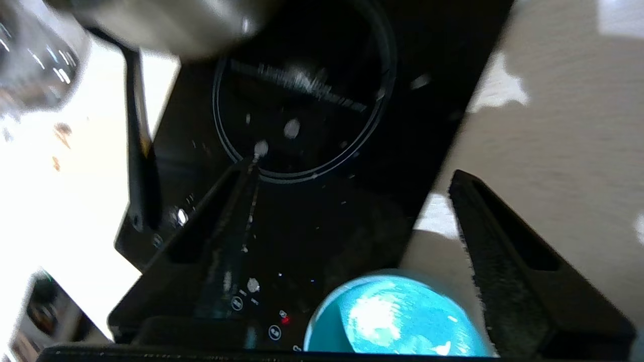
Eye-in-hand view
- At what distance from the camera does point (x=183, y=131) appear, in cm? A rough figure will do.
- 32 cm
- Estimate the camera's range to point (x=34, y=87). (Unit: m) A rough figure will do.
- 0.43 m
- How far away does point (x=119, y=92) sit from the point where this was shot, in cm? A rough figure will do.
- 37 cm
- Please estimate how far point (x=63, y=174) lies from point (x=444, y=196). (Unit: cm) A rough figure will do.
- 46 cm
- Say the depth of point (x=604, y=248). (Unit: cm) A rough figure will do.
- 19 cm
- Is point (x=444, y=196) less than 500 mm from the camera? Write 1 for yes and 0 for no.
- 1
